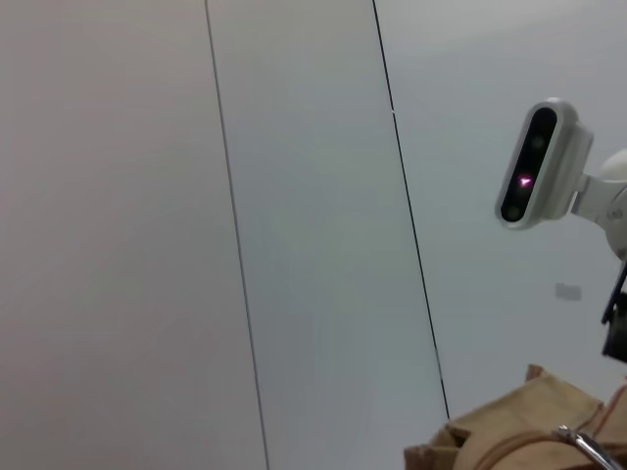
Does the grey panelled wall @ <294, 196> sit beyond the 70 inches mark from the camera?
No
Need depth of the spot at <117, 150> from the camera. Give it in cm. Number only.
48.2
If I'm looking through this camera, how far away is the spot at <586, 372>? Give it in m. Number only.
0.824
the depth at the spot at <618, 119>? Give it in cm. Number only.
80.6
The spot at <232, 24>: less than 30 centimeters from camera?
No
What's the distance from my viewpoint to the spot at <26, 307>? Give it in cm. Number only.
39.3
